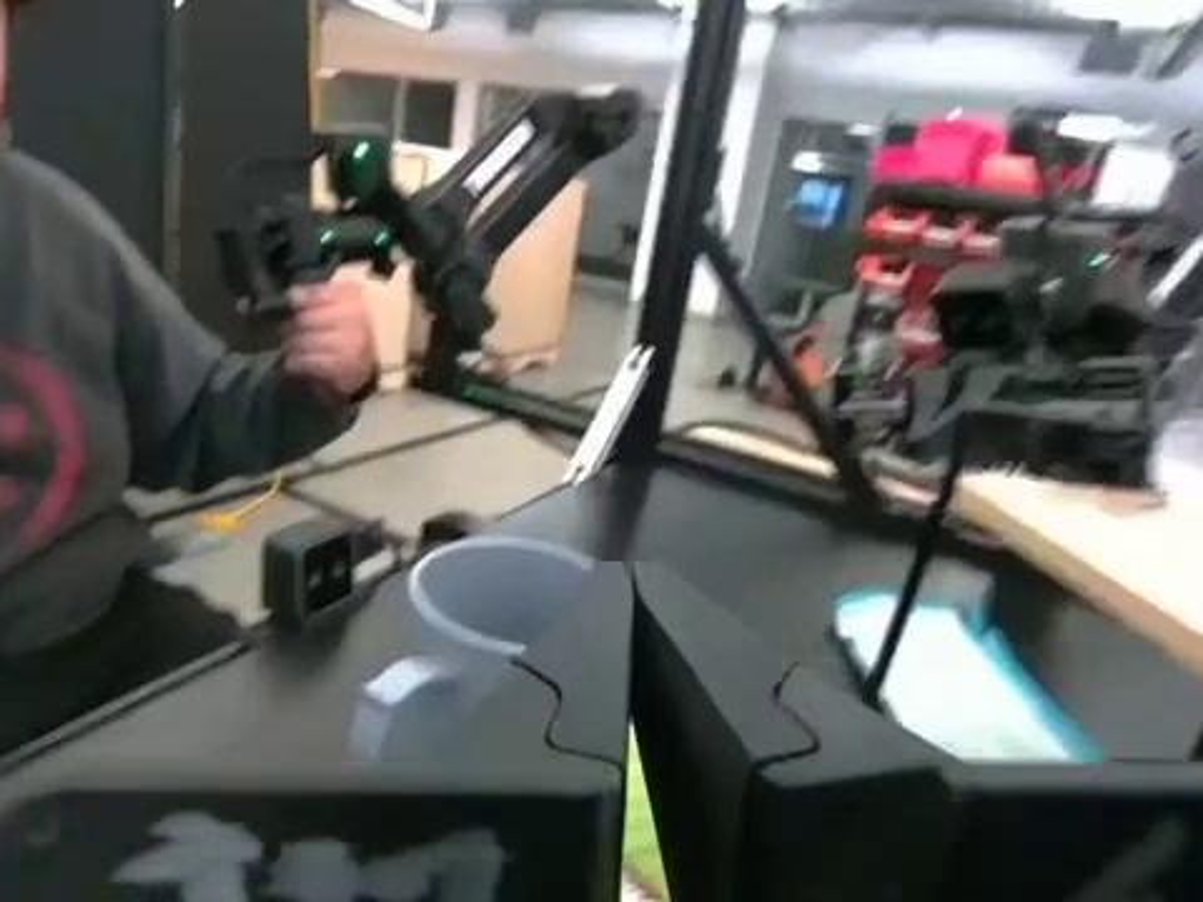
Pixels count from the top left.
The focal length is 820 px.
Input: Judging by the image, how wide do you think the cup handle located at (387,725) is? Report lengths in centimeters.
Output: 3.7 centimeters
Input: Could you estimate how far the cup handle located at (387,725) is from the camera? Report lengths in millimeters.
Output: 266 millimeters
